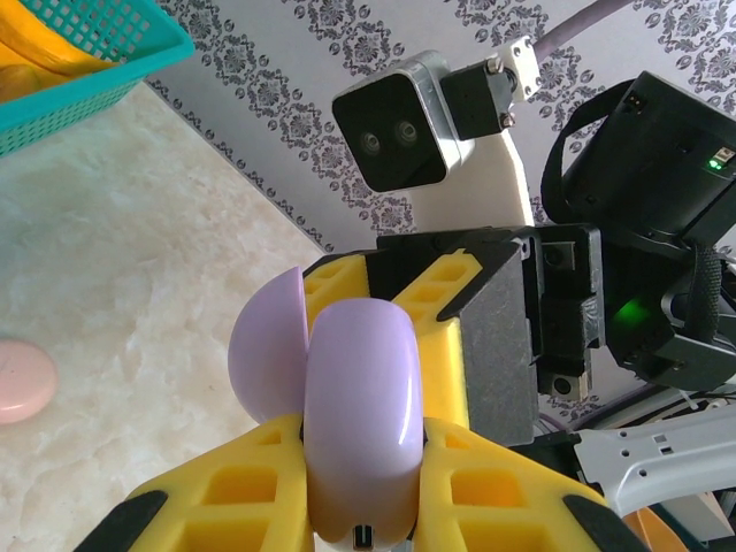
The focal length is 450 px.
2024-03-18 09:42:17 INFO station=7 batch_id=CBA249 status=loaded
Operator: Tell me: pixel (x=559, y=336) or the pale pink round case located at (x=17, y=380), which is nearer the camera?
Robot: Pixel (x=559, y=336) is nearer the lens.
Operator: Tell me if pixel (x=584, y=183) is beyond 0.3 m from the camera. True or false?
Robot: False
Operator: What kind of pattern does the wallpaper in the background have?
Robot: It has bands of dark, ornate floral motifs on a pale grey background.
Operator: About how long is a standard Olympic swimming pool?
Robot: A standard Olympic swimming pool is 50 metres long.
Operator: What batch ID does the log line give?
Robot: The batch ID in the log line is CBA249.
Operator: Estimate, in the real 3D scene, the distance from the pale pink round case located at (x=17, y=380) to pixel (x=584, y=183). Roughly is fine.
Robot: Straight line: 0.31 m.
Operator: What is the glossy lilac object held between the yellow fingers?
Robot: A computer mouse
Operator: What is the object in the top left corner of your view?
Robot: It is a teal plastic basket with yellow fruit inside.
